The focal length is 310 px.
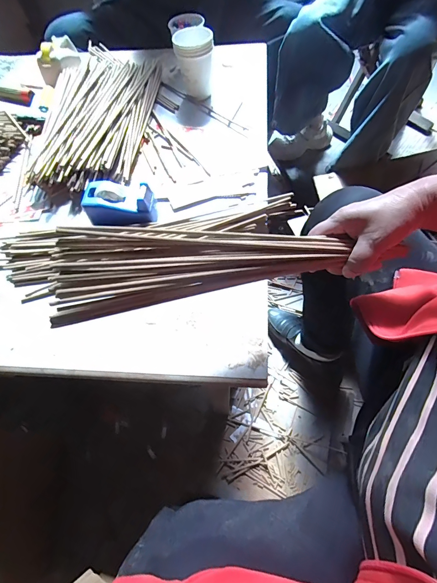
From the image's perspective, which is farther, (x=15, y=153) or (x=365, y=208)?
(x=15, y=153)

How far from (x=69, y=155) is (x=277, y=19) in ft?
2.15

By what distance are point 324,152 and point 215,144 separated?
59.3 centimetres

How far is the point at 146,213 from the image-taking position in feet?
1.51

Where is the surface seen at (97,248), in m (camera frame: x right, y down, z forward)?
(-0.175, -0.063, 0.457)

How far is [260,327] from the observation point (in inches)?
15.20

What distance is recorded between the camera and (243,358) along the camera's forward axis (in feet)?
1.21

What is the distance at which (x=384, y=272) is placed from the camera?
43.2 cm

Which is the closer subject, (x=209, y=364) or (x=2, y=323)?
(x=209, y=364)

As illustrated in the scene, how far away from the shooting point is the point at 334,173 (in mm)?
770

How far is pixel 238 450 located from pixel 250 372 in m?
0.44

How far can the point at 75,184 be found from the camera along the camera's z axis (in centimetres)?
49.9

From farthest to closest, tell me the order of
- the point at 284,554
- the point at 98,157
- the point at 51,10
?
the point at 51,10
the point at 98,157
the point at 284,554

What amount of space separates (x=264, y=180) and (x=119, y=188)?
227mm

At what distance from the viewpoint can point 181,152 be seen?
0.56m

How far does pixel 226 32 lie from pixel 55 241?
2.828 feet

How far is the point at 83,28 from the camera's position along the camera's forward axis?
32.24 inches

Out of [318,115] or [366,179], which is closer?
[366,179]

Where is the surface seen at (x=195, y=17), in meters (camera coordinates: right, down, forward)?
(-0.048, -0.576, 0.662)

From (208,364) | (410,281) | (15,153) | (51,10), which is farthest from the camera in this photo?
(51,10)

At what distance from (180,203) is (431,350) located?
15.20 inches

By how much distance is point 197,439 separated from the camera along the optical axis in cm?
73.7

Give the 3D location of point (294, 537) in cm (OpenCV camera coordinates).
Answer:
(7.3, 23.4, 30.0)
